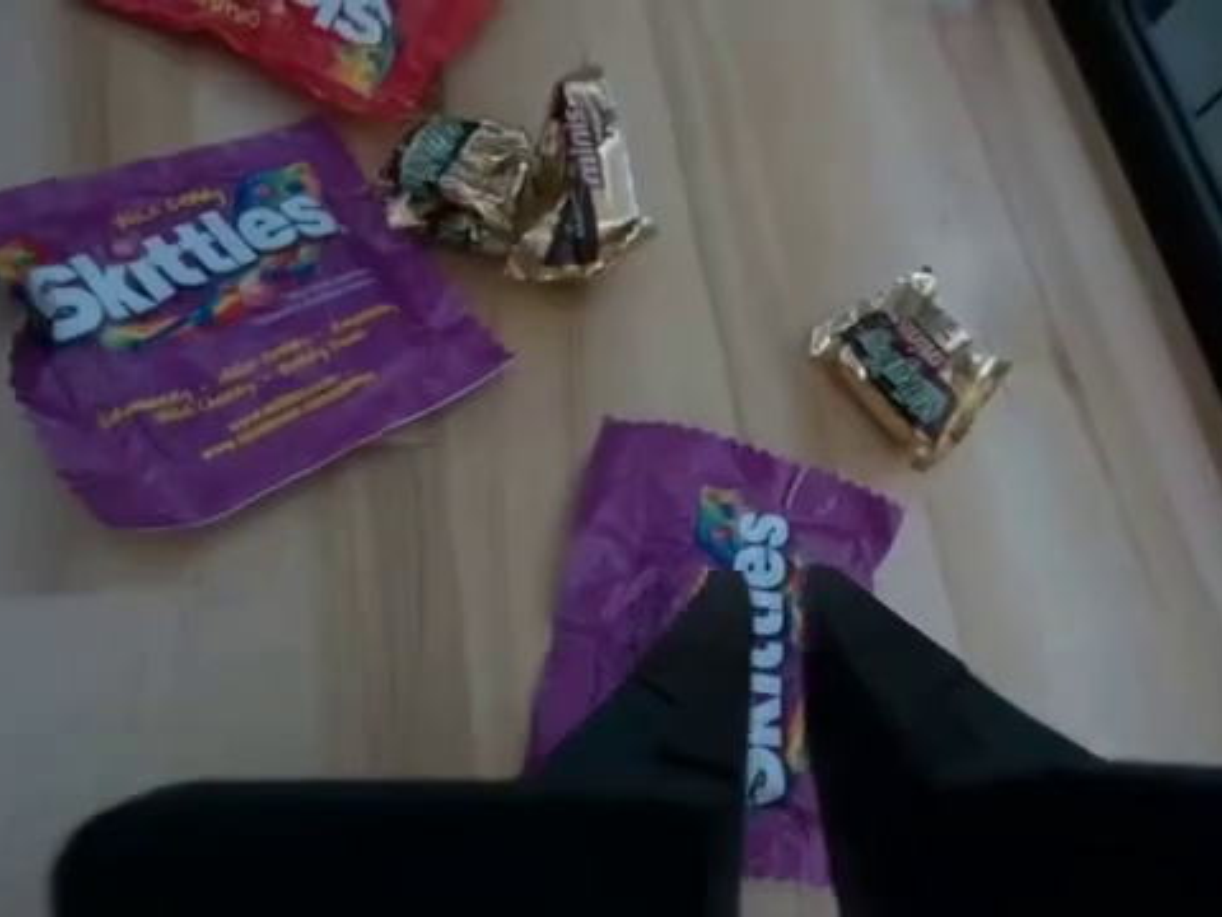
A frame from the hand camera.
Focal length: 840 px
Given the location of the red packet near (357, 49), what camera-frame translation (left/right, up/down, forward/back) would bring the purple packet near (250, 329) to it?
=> right by 9 millimeters, then up by 67 millimeters, then forward by 29 millimeters
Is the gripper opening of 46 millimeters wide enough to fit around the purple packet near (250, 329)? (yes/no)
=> no
